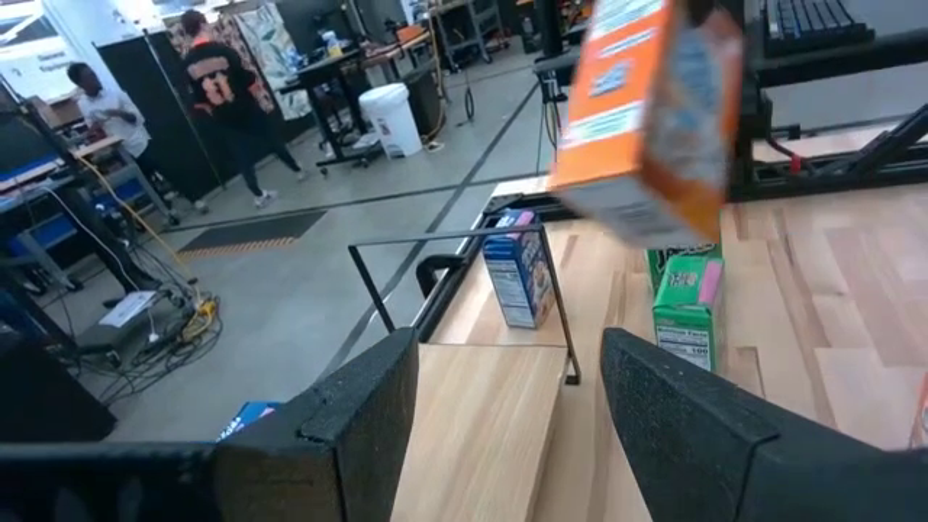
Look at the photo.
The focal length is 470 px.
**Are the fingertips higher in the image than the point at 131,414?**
Yep.

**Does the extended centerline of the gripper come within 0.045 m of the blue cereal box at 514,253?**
Nope.

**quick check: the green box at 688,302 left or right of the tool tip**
That's right.

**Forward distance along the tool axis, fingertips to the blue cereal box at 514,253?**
37.5 cm or so.

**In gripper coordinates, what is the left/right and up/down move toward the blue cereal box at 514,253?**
It's 3.7 cm to the right and 10.2 cm down.

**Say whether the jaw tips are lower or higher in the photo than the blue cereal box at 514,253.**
The jaw tips are lower in the photo.

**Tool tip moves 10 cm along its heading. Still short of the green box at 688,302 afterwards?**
Yep.

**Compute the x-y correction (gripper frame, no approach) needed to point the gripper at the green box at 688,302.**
The alignment correction needed for the green box at 688,302 in the gripper frame is 14.7 cm to the right and 8.5 cm down.

